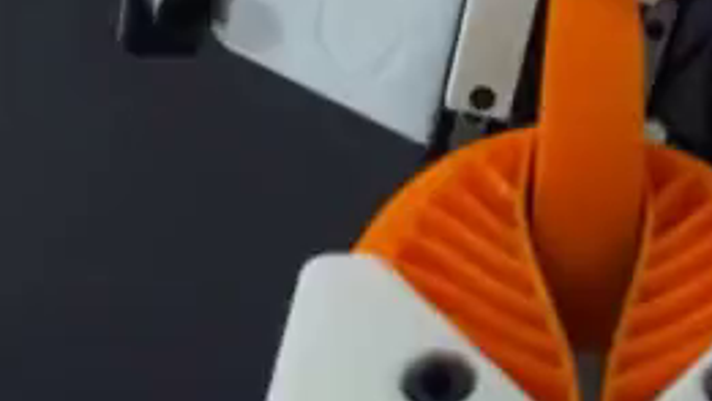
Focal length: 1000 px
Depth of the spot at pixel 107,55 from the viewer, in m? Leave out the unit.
2.99
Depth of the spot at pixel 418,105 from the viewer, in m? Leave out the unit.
0.32
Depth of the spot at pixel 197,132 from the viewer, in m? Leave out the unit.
2.86
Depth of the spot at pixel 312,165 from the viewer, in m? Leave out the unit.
2.79
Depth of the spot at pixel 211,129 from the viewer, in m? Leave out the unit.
2.86
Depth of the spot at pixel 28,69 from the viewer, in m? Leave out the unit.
2.98
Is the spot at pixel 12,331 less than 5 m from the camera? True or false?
True.
